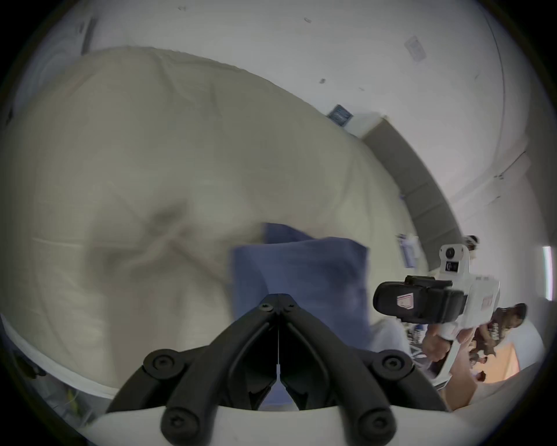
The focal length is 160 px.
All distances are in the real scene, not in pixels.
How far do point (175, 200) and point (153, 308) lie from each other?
12.8 centimetres

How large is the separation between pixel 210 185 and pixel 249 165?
0.281 feet

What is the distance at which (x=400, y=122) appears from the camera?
3.364 ft

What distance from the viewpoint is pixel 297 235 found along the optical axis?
0.247 meters

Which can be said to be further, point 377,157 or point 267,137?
point 377,157

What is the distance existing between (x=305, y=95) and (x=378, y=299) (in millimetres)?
1183

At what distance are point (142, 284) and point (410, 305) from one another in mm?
277

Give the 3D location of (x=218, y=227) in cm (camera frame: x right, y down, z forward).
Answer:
(-7.4, 0.4, 19.4)

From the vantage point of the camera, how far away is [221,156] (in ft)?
0.824

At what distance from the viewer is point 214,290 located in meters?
0.159

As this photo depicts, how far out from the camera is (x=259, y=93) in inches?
20.62

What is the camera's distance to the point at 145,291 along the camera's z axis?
11.8 centimetres

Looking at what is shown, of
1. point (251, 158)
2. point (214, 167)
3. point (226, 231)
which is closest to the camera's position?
point (226, 231)

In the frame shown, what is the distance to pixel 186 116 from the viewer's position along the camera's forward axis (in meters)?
0.256

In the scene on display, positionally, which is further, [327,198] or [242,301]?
[327,198]

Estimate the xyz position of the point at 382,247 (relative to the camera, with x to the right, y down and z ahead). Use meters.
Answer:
(0.283, 0.066, 0.387)

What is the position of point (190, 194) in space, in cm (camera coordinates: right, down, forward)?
(-11.5, -3.8, 19.3)

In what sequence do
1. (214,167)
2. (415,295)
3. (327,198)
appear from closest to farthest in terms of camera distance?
(415,295) → (214,167) → (327,198)

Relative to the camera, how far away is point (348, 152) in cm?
62.5

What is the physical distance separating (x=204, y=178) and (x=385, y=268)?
43.6 cm

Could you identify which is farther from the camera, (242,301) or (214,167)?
(214,167)

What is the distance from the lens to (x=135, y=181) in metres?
0.158

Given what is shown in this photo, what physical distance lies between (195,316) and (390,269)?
1.461ft
